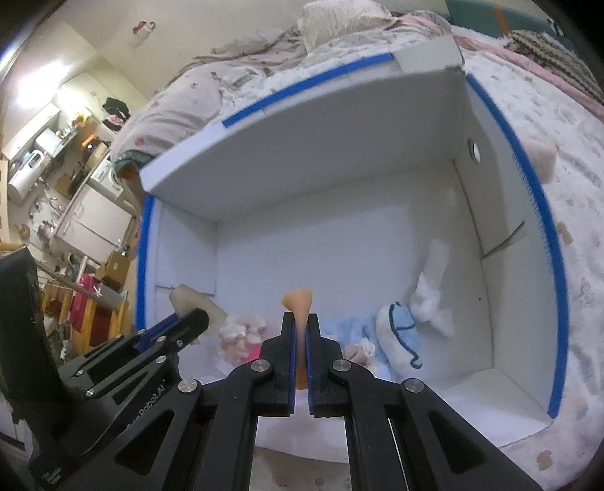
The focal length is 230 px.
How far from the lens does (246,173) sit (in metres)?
0.220

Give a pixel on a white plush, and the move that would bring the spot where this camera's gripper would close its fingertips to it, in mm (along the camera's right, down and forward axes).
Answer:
[399, 340], offset (74, 23, 28)

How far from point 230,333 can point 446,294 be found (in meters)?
0.215

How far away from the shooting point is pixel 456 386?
14.4 centimetres

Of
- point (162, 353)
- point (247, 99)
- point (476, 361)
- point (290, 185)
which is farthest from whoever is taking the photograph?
point (247, 99)

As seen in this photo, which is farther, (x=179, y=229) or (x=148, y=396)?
(x=179, y=229)

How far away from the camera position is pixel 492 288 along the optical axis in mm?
152

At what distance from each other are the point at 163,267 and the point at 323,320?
187 millimetres

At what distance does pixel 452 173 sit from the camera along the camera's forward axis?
0.193 metres

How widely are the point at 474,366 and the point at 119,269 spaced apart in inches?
92.38

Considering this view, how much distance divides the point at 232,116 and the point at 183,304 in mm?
376

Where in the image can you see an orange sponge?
(298, 302)

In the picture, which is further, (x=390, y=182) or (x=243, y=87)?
(x=243, y=87)

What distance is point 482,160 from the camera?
0.131 metres

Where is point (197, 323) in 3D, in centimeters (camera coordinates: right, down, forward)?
(-7.7, 4.6, 15.8)

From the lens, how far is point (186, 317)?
15.2cm

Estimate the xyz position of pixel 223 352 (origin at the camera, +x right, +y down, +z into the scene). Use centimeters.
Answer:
(-8.1, 9.6, 22.3)

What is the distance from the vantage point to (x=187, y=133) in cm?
51.3

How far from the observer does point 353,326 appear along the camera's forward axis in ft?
0.634
